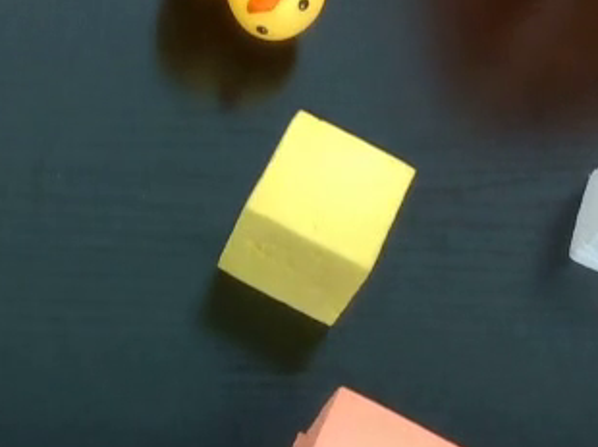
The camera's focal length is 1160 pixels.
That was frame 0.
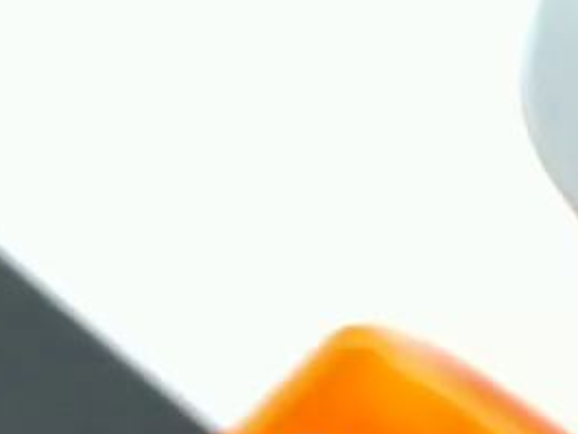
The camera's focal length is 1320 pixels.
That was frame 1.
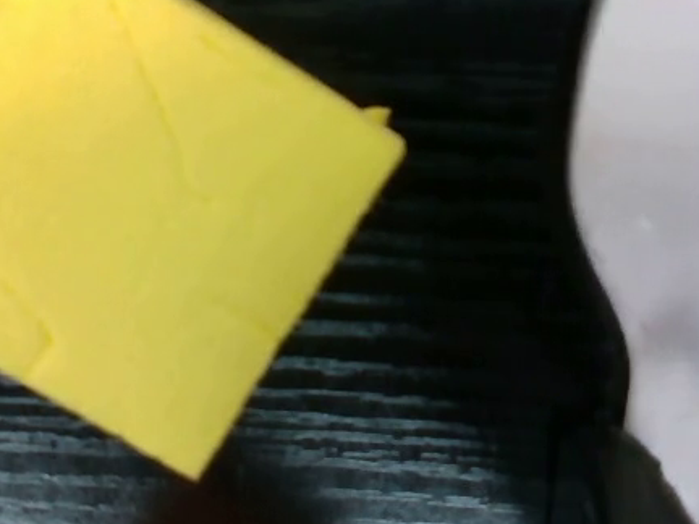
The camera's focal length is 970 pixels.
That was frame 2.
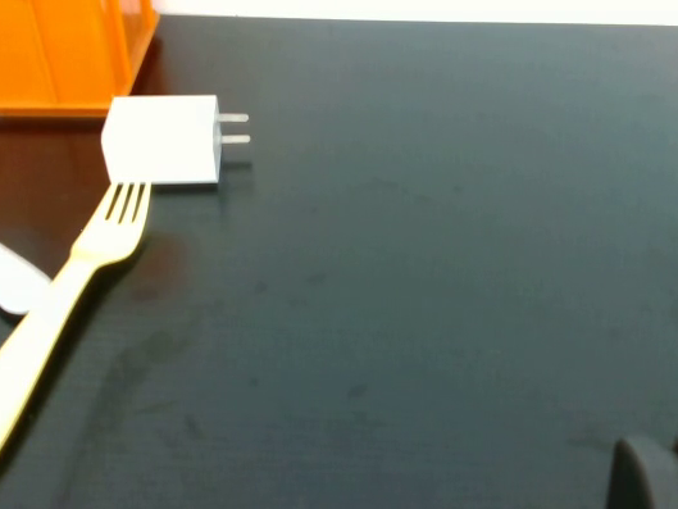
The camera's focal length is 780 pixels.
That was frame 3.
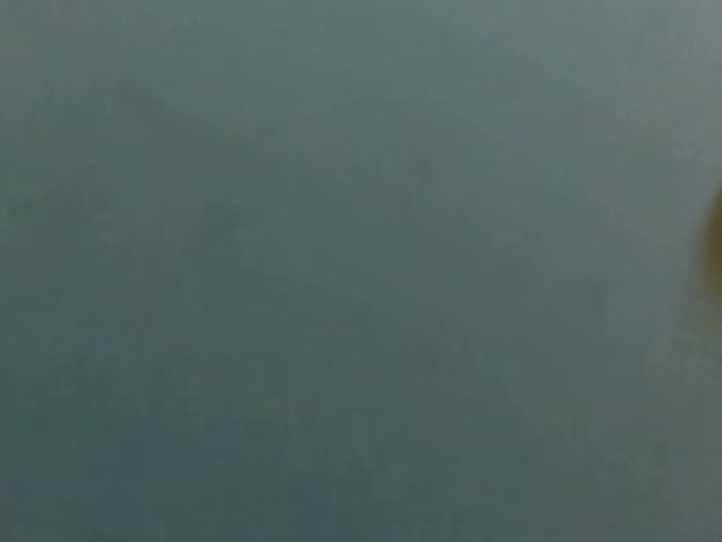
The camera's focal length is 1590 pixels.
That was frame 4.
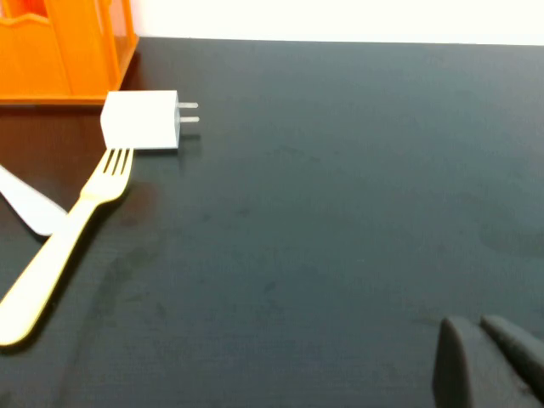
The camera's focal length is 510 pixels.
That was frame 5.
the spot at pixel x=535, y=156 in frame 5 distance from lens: 0.411 m.
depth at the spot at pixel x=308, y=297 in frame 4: 0.322 m.
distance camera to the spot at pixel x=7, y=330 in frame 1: 0.476 m.
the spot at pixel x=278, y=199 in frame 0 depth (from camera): 0.304 m.
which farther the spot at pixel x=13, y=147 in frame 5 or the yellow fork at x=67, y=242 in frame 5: The spot at pixel x=13, y=147 in frame 5.
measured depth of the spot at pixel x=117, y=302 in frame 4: 0.303 m.
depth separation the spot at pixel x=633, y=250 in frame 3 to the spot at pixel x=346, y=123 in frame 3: 0.093 m.
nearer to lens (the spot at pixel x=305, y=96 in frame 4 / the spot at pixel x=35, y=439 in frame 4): The spot at pixel x=35, y=439 in frame 4.
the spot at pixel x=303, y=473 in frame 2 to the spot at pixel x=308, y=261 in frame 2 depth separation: 0.038 m.
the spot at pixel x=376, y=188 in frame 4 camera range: 0.357 m.
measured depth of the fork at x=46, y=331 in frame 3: 0.314 m.
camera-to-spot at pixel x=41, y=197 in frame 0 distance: 0.327 m.
